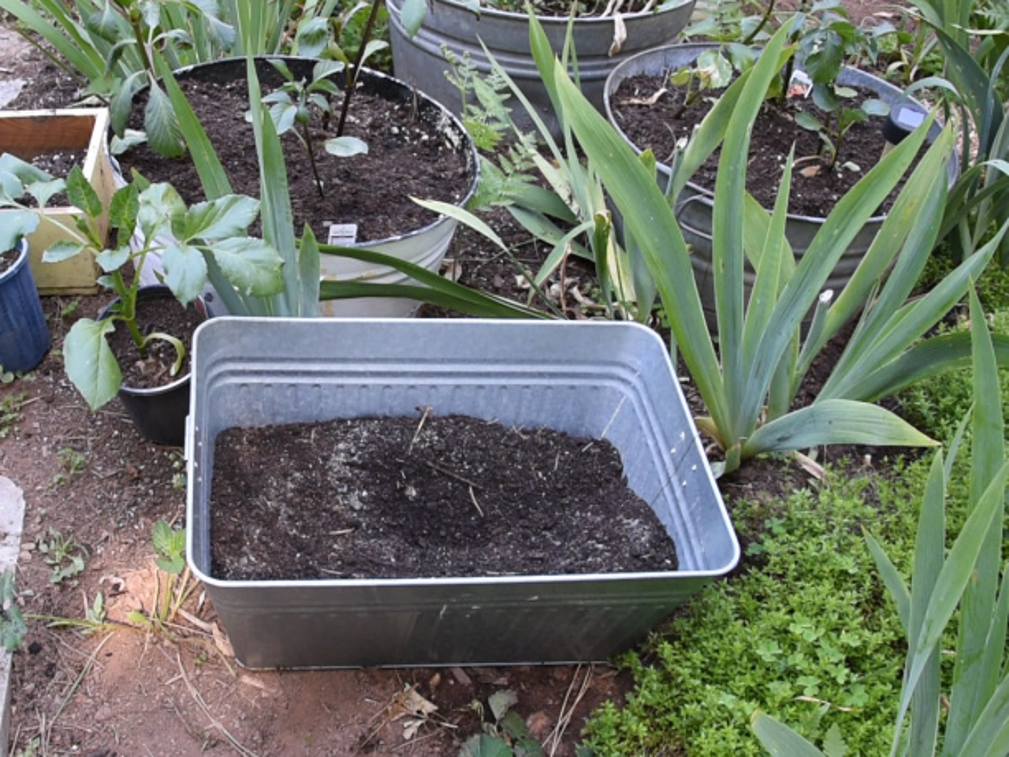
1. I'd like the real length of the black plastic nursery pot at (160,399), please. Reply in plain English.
Around 0.17 meters long.
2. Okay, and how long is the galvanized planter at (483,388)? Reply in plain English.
0.52 meters, roughly.
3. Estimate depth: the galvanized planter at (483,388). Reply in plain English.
Around 1.28 meters.
